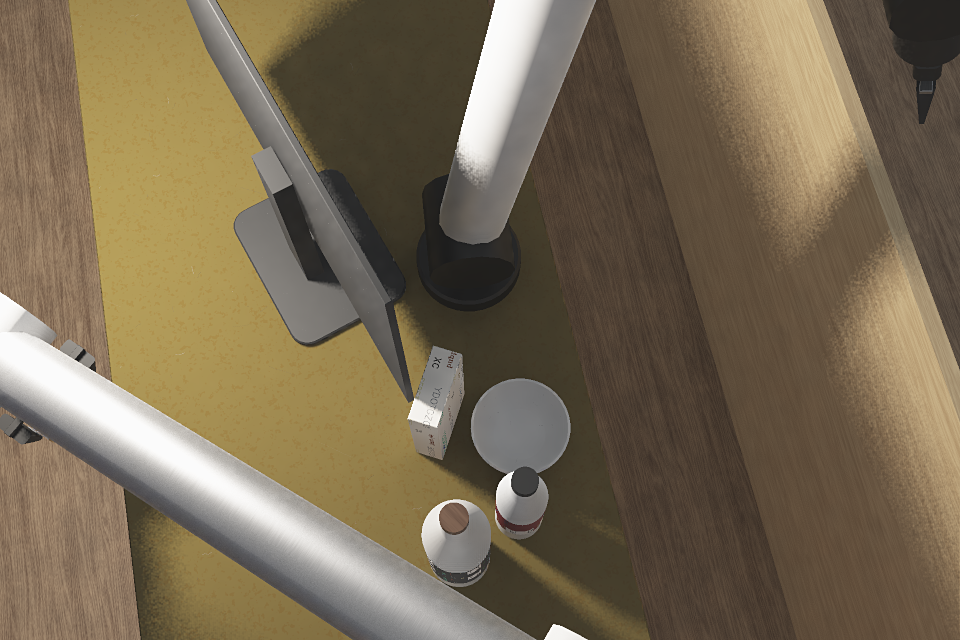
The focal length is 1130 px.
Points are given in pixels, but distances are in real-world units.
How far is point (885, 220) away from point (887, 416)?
0.852 ft

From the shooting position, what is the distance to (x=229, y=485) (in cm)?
88.8

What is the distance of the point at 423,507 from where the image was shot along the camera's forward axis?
1428 millimetres

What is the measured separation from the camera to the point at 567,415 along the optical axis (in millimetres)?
1418

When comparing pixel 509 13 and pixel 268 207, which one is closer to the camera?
pixel 509 13

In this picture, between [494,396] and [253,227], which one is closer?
[494,396]

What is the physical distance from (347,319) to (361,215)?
0.497 feet

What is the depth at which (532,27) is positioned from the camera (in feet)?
3.116

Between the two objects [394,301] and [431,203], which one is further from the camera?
[394,301]

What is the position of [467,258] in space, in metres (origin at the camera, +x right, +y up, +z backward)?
(-0.015, 0.074, -1.363)

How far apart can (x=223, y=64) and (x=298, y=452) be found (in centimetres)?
49.2

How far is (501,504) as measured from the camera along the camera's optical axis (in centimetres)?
128.2

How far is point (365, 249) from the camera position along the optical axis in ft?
5.027

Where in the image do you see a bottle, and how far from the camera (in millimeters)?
[457,542], 1179 millimeters

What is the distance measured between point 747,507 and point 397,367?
3.450 feet

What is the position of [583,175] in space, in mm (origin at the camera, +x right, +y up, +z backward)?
(208, 291, -2271)

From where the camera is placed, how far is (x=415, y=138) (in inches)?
62.92

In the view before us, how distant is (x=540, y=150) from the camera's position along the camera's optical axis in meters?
2.290
